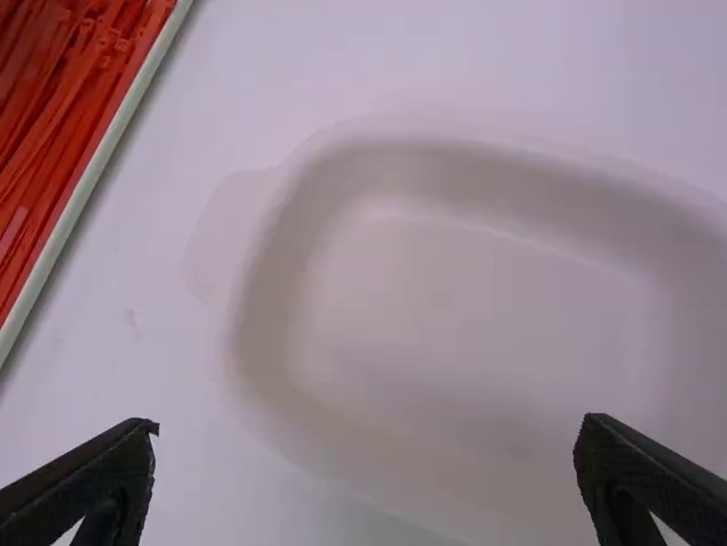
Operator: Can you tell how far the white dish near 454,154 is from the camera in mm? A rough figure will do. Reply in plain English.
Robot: Close to 190 mm.
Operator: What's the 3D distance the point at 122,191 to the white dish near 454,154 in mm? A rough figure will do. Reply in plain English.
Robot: 186 mm
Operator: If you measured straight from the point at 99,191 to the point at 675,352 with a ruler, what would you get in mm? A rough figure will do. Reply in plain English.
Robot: That's roughly 296 mm.
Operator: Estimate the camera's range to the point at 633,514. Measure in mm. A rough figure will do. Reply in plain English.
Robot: It's 81 mm away.
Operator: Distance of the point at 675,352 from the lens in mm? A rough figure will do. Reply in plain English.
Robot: 175 mm from the camera.
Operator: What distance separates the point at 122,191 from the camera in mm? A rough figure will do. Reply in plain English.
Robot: Looks like 250 mm.
